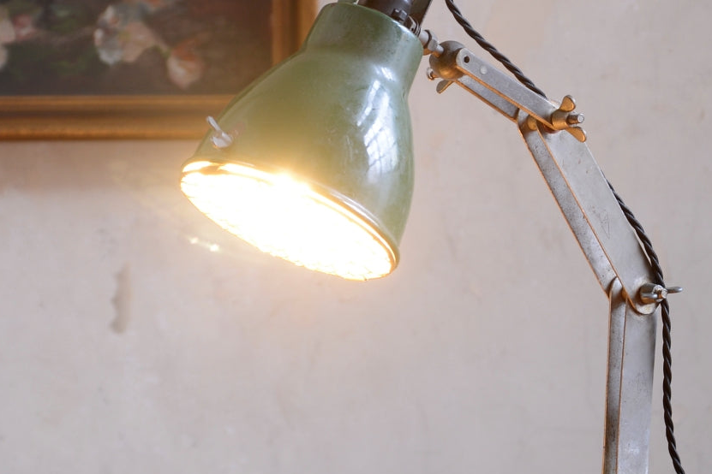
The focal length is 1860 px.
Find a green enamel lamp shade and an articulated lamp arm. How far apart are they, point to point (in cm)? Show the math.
Green enamel lamp shade: at (320, 148), depth: about 121.3 cm
Articulated lamp arm: at (626, 385), depth: about 141.5 cm
Difference across the image: about 29.9 cm
Depth difference = 141.5 - 121.3 = 20.2 cm
Distance = sqrt(difference across the image^2 + depth difference^2) = sqrt(29.9^2 + 20.2^2) = 36.1 cm
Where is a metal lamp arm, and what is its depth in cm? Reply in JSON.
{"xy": [604, 260], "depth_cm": 144.3}
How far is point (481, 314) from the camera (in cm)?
186.7
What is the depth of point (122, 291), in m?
1.852
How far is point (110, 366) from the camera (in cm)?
184.3
